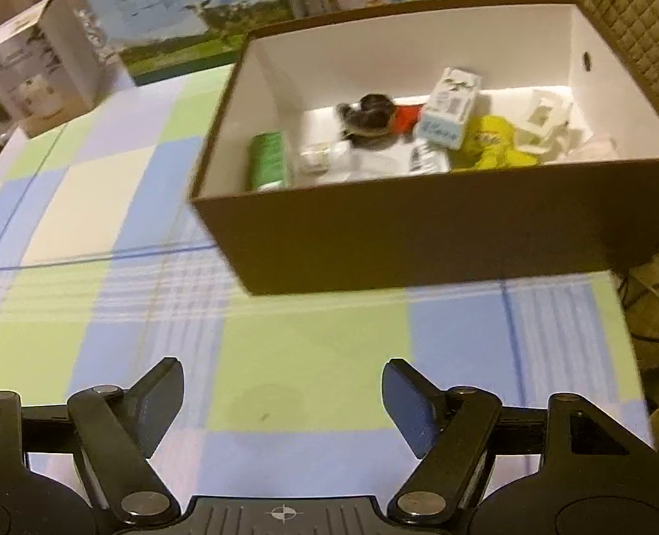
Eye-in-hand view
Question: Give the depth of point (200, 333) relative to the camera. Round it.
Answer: approx. 15 inches

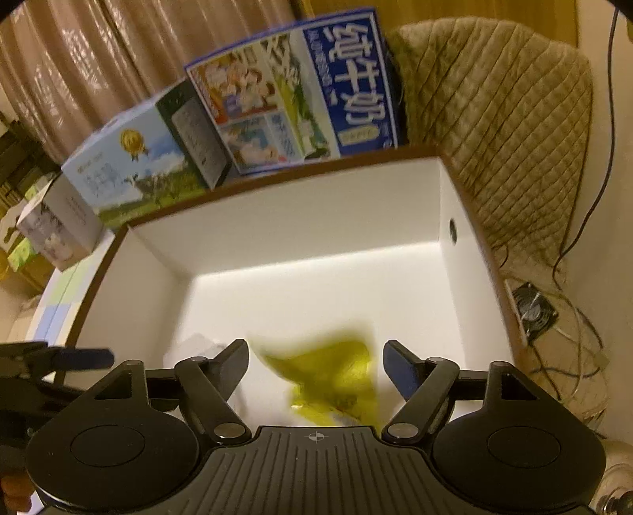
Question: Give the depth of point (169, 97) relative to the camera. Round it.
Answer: approx. 14 inches

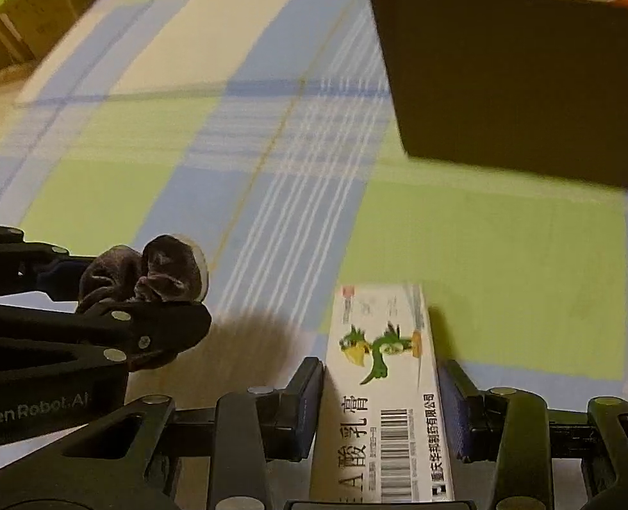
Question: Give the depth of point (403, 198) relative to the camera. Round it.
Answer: approx. 10 inches

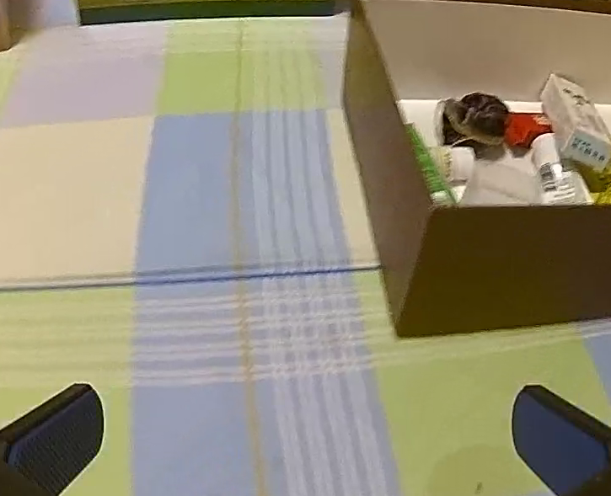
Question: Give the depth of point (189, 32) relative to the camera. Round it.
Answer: approx. 24 inches

